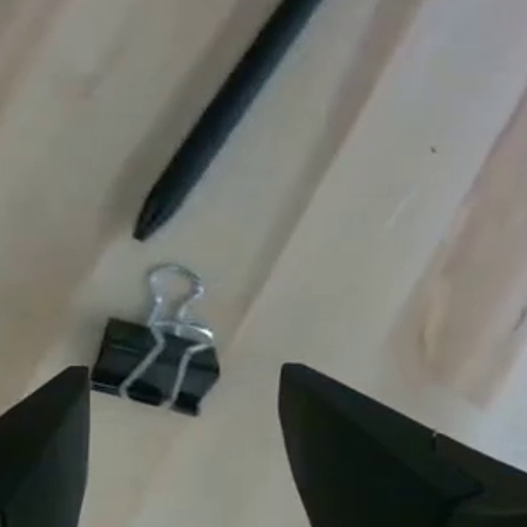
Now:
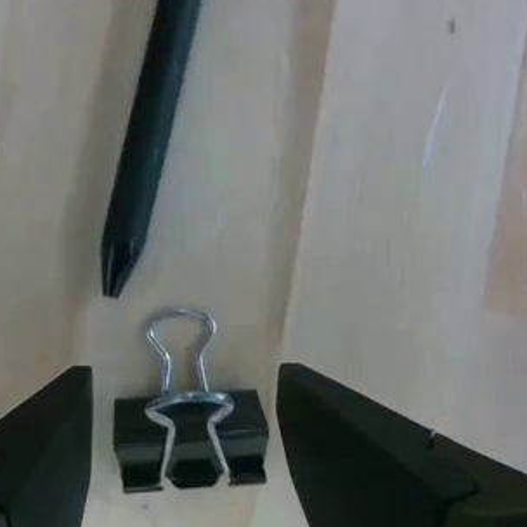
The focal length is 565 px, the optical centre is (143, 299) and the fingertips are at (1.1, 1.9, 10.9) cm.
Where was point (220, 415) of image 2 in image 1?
[198, 348]
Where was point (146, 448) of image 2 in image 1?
[127, 357]
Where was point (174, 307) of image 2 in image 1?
[177, 264]
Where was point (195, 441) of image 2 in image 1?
[167, 363]
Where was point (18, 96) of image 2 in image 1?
[125, 56]
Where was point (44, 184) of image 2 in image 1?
[117, 134]
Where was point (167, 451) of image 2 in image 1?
[142, 366]
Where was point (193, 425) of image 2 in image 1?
[174, 349]
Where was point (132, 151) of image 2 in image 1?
[196, 137]
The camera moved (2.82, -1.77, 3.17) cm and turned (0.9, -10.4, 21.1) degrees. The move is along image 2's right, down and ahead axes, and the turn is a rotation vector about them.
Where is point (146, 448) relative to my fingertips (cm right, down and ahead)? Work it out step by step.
Same point in image 1: (127, 357)
Lens distortion: small
With the camera's turn undone = (127, 357) rotated by (-0.9, 10.4, -21.1) degrees = (252, 350)
Shift in x = 252 − 146 = 106 px
Pixels from centre = 252 − 143 = 109 px
Depth = (focal length × move right − pixels from centre × move ahead) ÷ shift = (565 × 2.82 − 109 × 3.17) ÷ 106 = (1593.3 − 345.53) ÷ 106 = 1247.77 ÷ 106 = 11.8 cm
Right of the camera = (x − centre x) × depth ÷ focal length = (146 − 143) × 11.8 ÷ 565 = 0.1 cm
Down from the camera = (y − centre y) × depth ÷ focal length = (448 − 299) × 11.8 ÷ 565 = 3.1 cm
Offset = (right, down, depth) − fingertips = (0.1, 3.1, 11.8) − (1.1, 1.9, 10.9) = (-1.0, 1.2, 0.9) cm
Between the fingers? maybe
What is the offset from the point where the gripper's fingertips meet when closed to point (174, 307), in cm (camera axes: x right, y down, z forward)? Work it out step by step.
Same point in image 1: (177, 264)
Lens distortion: small
With the camera's turn undone = (177, 264) rotated by (-0.9, 10.4, -21.1) degrees = (266, 243)
Shift in x = 266 − 174 = 92 px
Pixels from centre = 266 − 143 = 123 px
Depth = (focal length × move right − pixels from centre × move ahead) ÷ shift = (565 × 2.82 − 123 × 3.17) ÷ 92 = (1593.3 − 389.91) ÷ 92 = 1203.39 ÷ 92 = 13.1 cm
Right of the camera = (x − centre x) × depth ÷ focal length = (174 − 143) × 13.1 ÷ 565 = 0.7 cm
Down from the camera = (y − centre y) × depth ÷ focal length = (307 − 299) × 13.1 ÷ 565 = 0.2 cm
Offset = (right, down, depth) − fingertips = (0.7, 0.2, 13.1) − (1.1, 1.9, 10.9) = (-0.4, -1.7, 2.2) cm
Between the fingers? no
